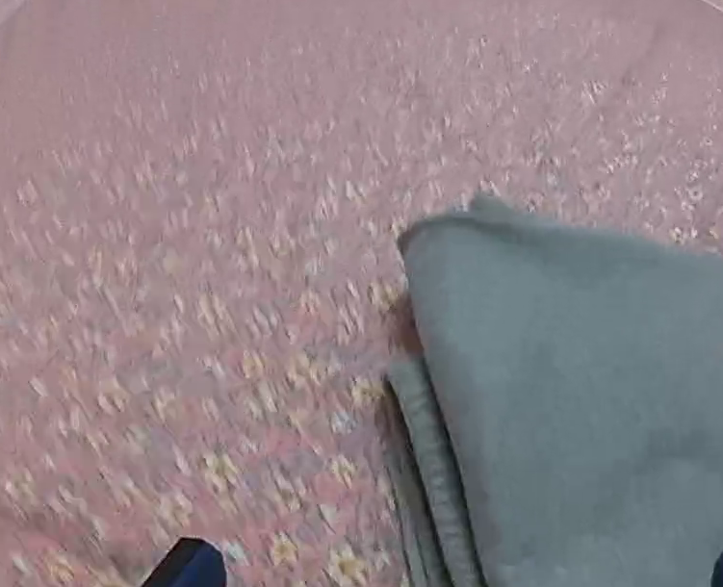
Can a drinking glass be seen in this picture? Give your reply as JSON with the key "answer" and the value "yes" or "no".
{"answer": "no"}
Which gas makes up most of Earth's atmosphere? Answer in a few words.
Mostly nitrogen gas
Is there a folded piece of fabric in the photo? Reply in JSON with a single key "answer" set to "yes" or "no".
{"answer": "yes"}
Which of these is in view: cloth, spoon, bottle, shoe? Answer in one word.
Cloth
point (304,247) or point (54,528) nearer to camera
point (54,528)
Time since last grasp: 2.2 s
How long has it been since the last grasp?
2.2 seconds
Point (648,226) or point (141,55), farther from camera?
point (141,55)
Work out how far the pink floral bed located at (124,218) is from the camera's viewpoint. Answer in cm.
26.4cm
